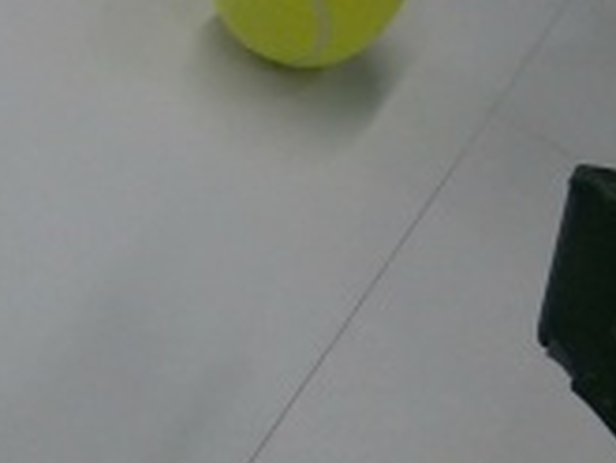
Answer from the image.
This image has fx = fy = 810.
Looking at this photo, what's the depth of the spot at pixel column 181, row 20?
I'd say 11.4in.
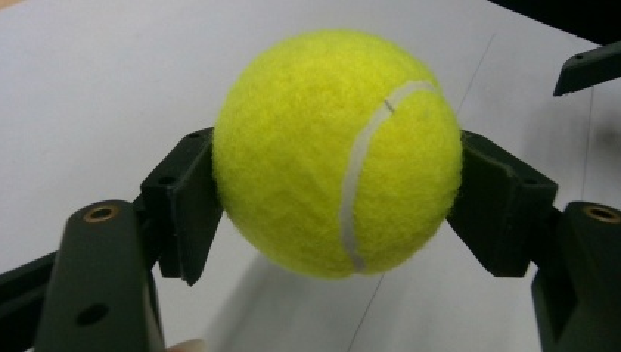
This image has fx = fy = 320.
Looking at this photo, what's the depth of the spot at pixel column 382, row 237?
I'd say 3.0in.
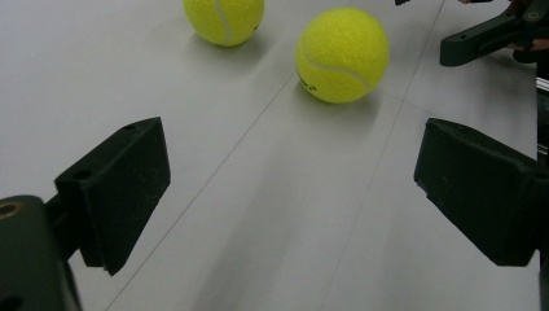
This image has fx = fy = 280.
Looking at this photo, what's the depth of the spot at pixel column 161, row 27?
I'd say 10.0in.
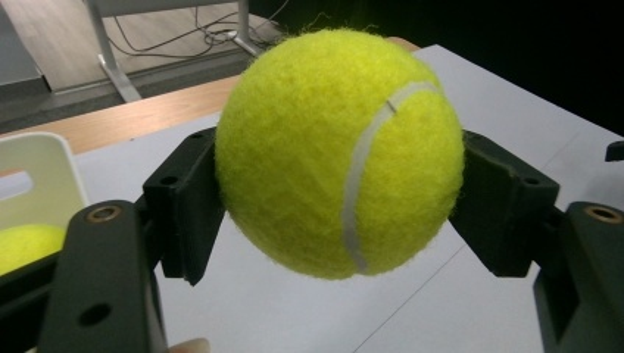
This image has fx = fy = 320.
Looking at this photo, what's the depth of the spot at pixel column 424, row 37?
I'd say 50.9in.
